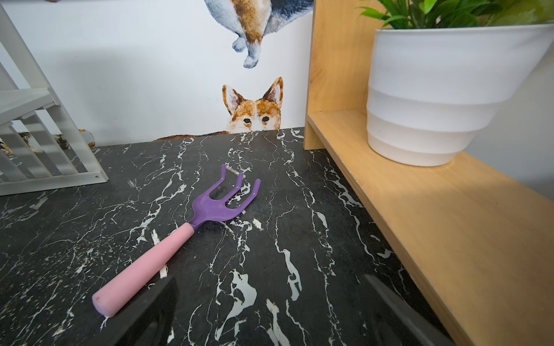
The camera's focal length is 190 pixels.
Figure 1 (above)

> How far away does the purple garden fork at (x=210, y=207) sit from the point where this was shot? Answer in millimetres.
273 mm.
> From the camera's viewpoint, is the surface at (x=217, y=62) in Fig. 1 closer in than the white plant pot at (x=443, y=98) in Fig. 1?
No.
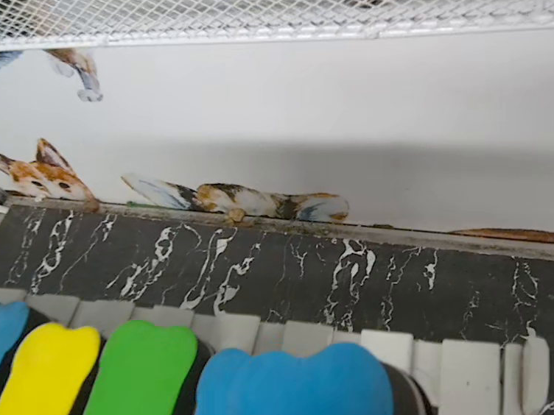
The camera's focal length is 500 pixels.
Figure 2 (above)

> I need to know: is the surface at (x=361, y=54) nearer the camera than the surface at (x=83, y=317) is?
No.
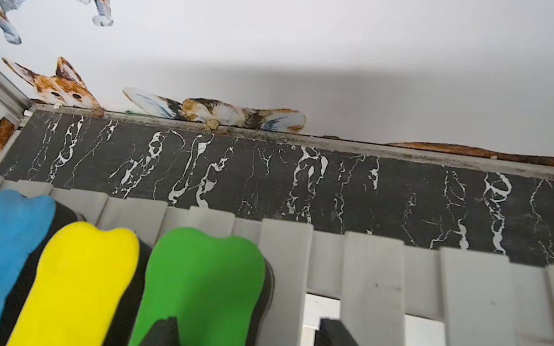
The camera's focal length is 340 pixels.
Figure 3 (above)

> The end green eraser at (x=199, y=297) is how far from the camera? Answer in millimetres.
103 mm.
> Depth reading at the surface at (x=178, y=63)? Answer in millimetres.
438 mm.
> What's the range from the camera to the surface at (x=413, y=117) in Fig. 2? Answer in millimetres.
425 mm.
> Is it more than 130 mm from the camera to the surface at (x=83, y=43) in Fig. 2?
Yes.
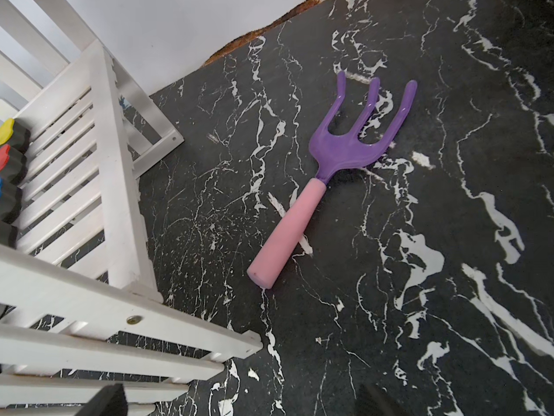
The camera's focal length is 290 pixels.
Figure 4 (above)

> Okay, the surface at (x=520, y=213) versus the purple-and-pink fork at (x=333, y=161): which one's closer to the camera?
The surface at (x=520, y=213).
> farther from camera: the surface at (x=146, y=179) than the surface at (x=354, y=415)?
Yes.
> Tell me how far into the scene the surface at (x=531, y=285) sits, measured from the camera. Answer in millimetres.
202 mm.
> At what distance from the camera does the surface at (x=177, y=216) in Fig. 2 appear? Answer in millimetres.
652 mm.
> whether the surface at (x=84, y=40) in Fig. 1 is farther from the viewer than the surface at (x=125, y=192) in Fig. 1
Yes.
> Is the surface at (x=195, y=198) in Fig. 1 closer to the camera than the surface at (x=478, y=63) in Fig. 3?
Yes.
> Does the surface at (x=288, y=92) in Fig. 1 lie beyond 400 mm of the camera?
Yes.
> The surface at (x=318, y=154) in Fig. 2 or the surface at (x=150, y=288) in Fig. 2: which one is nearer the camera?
The surface at (x=318, y=154) in Fig. 2.
